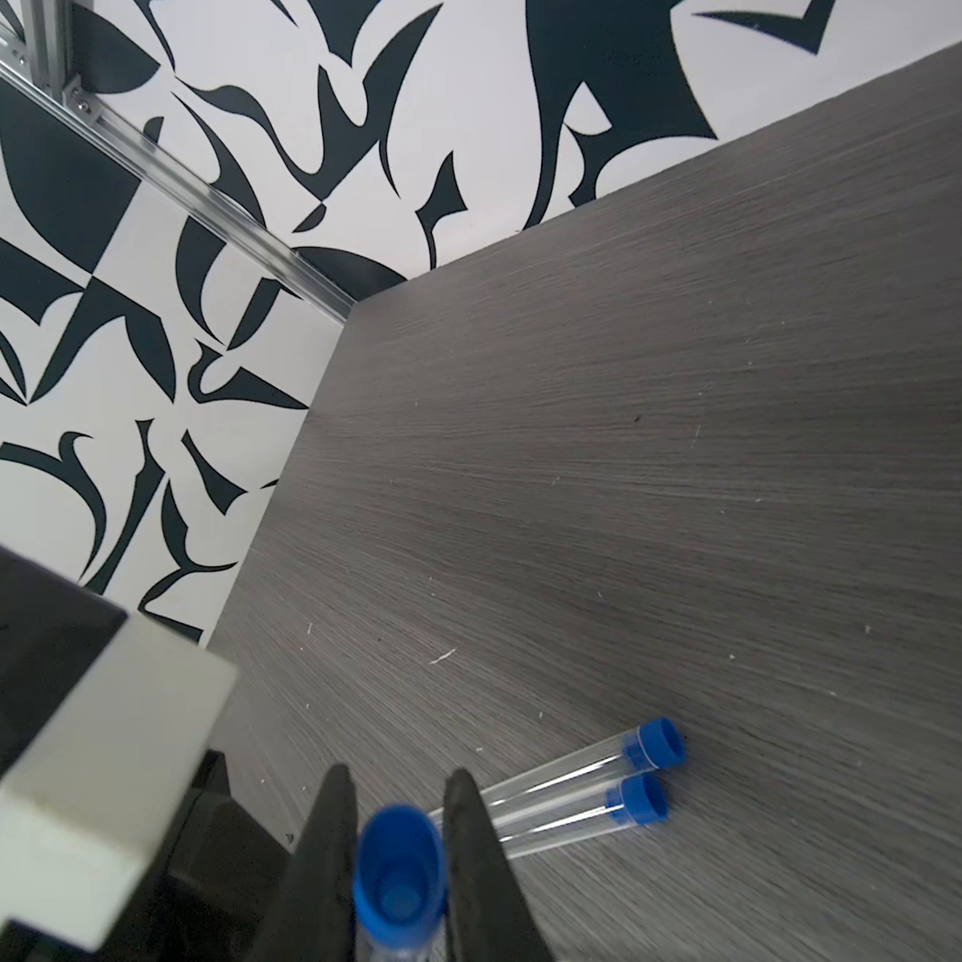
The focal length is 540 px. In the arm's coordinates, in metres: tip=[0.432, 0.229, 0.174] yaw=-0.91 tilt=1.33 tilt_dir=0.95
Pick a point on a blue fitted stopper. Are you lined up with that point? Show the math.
Blue fitted stopper: pixel (402, 859)
Going straight down, the gripper lands at: (424, 793)
Gap right in the picture ≈ 0.007 m (measured in the arm's xy plane; from this camera angle, the point appears left of the landing spot)
Gap up in the picture ≈ -0.012 m
Picture right, in the arm's axes = (cos(yaw), sin(yaw)) = (cos(-0.91), sin(-0.91)) = (0.614, -0.790)
Picture up, in the arm's axes = (-sin(yaw), cos(yaw)) = (0.790, 0.614)
Move = gap right × picture right + gap up × picture up = 0.007 × (0.614, -0.790) + (-0.012) × (0.790, 0.614) = (-0.005, -0.013) m
Goal = tip + move = (0.432, 0.229) + (-0.005, -0.013) = (0.427, 0.216) m
Distance to move = √((-0.005)² + (-0.013)²) = 0.014 m
Lined up (within 0.02 m)? 0.014 < 0.02, so yes
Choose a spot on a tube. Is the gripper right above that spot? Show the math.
Tube: pixel (594, 813)
Going straight down, the gripper lands at: (424, 793)
Gap right in the picture ≈ -0.067 m (measured in the arm's xy plane; from this camera angle, the point appears right of the landing spot)
Gap up in the picture ≈ 0.032 m (measured in the arm's xy plane; from this camera angle, the point appears below the landing spot)
Picture right, in the arm's axes = (cos(yaw), sin(yaw)) = (cos(-0.91), sin(-0.91)) = (0.614, -0.790)
Picture up, in the arm's axes = (-sin(yaw), cos(yaw)) = (0.790, 0.614)
Move = gap right × picture right + gap up × picture up = -0.067 × (0.614, -0.790) + 0.032 × (0.790, 0.614) = (-0.016, 0.073) m
Goal = tip + move = (0.432, 0.229) + (-0.016, 0.073) = (0.416, 0.302) m
Distance to move = √((-0.016)² + 0.073²) = 0.075 m
Lined up (within 0.02 m)? 0.075 ≥ 0.02, so no
